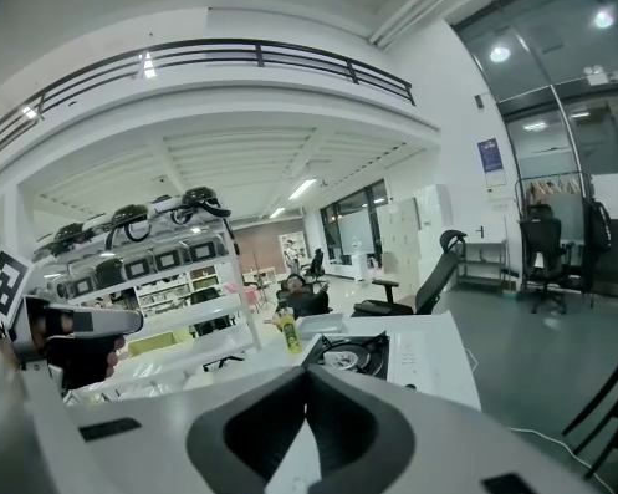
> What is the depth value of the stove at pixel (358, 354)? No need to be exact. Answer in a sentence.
It's 0.4m away.
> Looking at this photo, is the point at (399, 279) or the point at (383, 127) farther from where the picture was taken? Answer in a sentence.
The point at (399, 279) sits farther back.
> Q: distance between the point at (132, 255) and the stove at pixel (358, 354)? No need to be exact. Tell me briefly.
About 1.9m, straight-line.
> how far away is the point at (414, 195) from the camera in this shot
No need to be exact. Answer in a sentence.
The depth is 3.0m.
